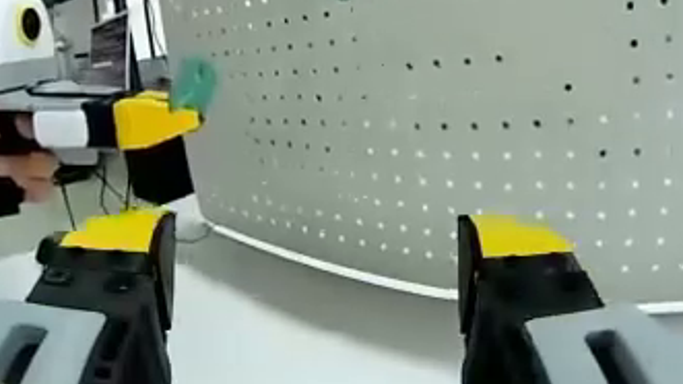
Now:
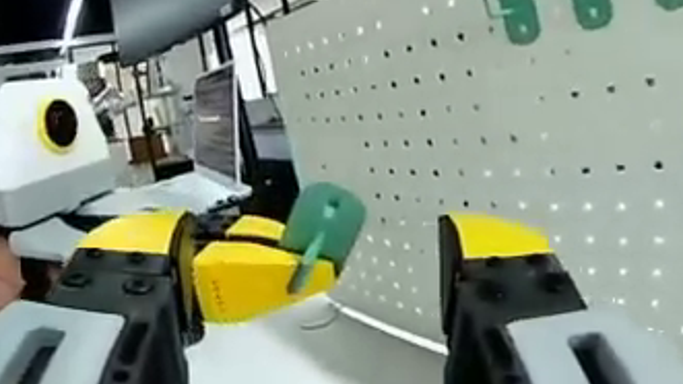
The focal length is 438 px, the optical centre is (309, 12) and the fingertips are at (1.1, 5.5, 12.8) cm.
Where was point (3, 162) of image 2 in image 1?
out of view
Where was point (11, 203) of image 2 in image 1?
out of view
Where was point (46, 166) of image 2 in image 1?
[19, 52]
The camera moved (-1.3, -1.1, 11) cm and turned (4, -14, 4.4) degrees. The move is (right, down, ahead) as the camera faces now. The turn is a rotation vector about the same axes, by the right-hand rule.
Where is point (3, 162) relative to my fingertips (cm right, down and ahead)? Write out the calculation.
Same point in image 1: out of view, so can't triangulate
Depth: about 14.5 cm
Right of the camera: about -13.1 cm
Down from the camera: about 6.4 cm
Offset = (right, down, depth) - fingertips = (-13.1, 6.4, 14.5) - (1.1, 5.5, 12.8) = (-14.2, 0.9, 1.7) cm
Would closing now pinch that exact spot? no
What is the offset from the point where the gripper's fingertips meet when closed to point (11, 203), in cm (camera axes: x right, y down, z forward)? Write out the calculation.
Same point in image 1: out of view, so can't triangulate
Depth: about 14.1 cm
Right of the camera: about -12.7 cm
Down from the camera: about 8.1 cm
Offset = (right, down, depth) - fingertips = (-12.7, 8.1, 14.1) - (1.1, 5.5, 12.8) = (-13.8, 2.6, 1.3) cm
Would closing now pinch that exact spot? no
